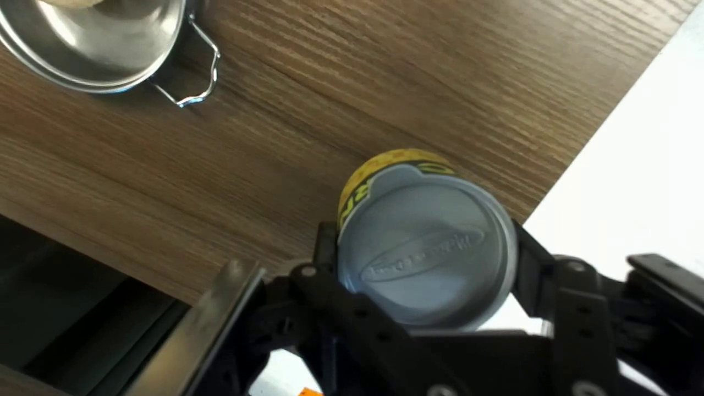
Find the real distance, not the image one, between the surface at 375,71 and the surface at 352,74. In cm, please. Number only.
1.2
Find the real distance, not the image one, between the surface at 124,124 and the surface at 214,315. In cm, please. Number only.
17.5
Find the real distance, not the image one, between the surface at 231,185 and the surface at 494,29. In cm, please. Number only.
16.1
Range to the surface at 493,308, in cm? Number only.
15.4
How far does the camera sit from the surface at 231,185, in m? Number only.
0.234
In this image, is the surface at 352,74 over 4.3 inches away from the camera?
yes
